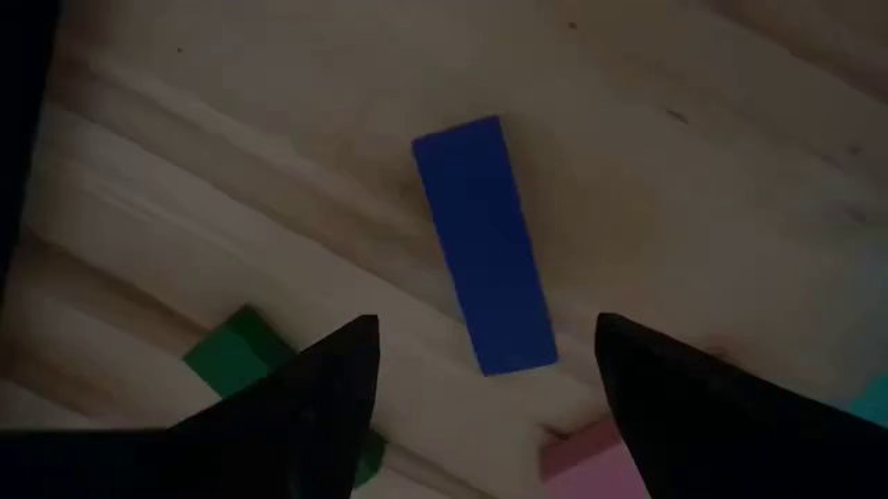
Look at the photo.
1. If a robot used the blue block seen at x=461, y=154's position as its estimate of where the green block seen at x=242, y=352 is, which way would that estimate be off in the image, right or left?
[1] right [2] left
1
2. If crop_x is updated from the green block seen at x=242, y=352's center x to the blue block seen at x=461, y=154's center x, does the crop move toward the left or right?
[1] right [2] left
1
